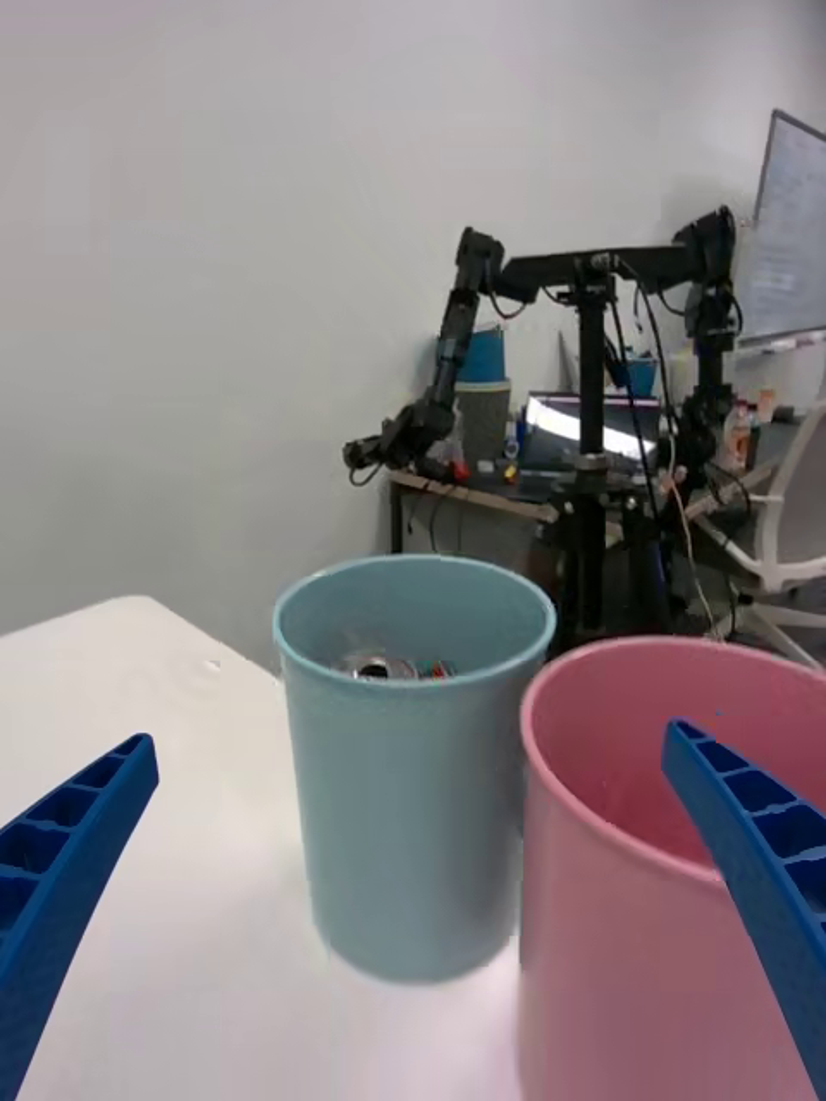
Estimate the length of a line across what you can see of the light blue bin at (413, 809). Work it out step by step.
Actual size: about 26.8 cm
Opposite edges: (367, 973), (422, 555)
Size in the image = sqrt((422 - 367)^2 + (973 - 555)^2) = 422 px
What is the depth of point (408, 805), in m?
0.354
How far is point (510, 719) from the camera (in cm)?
35.3
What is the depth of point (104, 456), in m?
1.398
